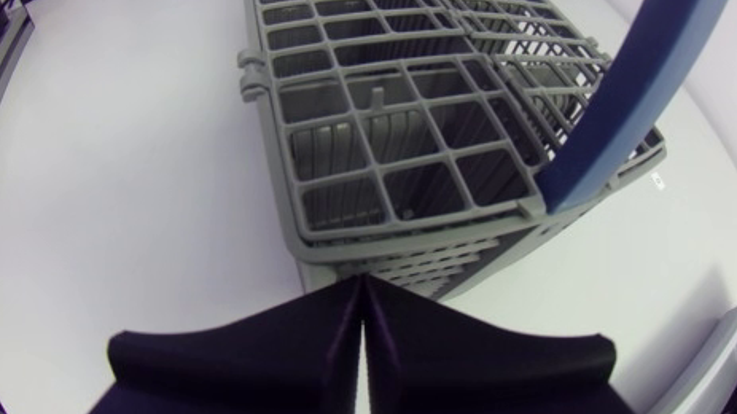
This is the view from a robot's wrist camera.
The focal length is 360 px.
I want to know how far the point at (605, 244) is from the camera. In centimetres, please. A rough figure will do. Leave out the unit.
23
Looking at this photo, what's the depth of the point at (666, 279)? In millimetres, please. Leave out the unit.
221
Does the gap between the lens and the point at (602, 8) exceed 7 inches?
Yes.
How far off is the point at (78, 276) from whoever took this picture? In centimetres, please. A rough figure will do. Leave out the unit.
17
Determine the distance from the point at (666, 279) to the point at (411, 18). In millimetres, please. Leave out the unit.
282
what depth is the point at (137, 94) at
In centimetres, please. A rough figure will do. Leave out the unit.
23
